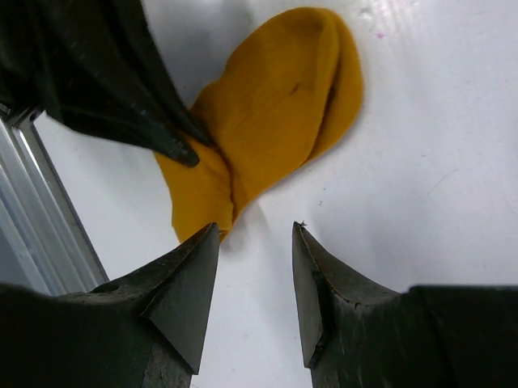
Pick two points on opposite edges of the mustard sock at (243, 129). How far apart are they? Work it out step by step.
Actual span ≈ 14.6 cm
Edges: (170, 193), (352, 38)
Span in the image = √((352 − 170)² + (193 − 38)²) = 239 px
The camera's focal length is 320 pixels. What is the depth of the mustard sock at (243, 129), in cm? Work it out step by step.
Distance from the camera = focal length × actual span / span in the image = 320 × 14.6 / 239 = 19.5 cm
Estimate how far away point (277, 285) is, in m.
0.243
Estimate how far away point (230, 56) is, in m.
0.194
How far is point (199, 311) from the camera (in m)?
0.110
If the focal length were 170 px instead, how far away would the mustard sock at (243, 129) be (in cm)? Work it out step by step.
Distance from the camera = focal length × actual span / span in the image = 170 × 14.6 / 239 = 10.4 cm
